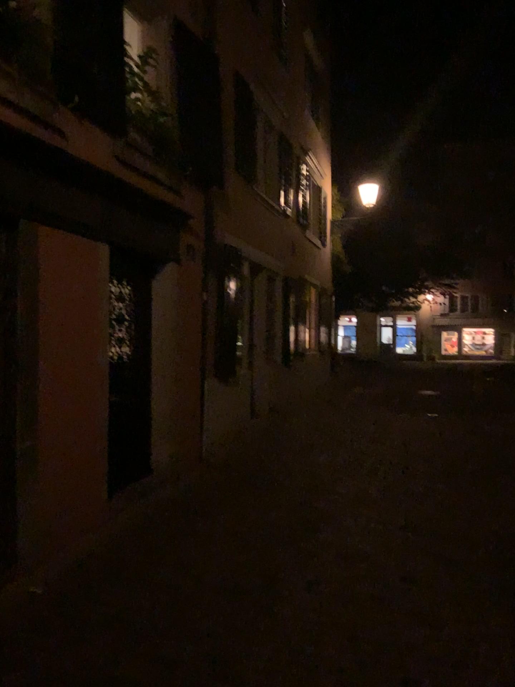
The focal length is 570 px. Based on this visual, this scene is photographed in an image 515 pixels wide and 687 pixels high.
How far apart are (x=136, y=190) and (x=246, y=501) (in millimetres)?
2700

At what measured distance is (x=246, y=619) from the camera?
2939 millimetres

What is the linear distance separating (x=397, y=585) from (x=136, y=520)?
193cm

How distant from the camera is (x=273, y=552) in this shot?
3715 millimetres

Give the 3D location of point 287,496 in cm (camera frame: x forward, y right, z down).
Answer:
(483, 26, 135)

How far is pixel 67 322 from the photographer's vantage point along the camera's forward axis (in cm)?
387

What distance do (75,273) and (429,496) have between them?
332 cm

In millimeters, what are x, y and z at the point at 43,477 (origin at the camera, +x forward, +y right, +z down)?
(3641, -1357, 900)

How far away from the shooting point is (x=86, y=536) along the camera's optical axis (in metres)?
3.92

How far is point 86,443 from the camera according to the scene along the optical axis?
4102 millimetres

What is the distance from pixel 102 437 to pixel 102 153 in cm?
210

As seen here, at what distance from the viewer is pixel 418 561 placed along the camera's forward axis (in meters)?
3.55

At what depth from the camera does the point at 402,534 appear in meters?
3.98

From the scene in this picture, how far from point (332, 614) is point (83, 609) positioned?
4.27 feet

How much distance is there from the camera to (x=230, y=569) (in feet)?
11.4

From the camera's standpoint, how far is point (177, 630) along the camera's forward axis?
2.84 metres

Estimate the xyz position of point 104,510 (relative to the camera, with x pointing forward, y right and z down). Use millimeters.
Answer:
(4371, -1159, 1326)
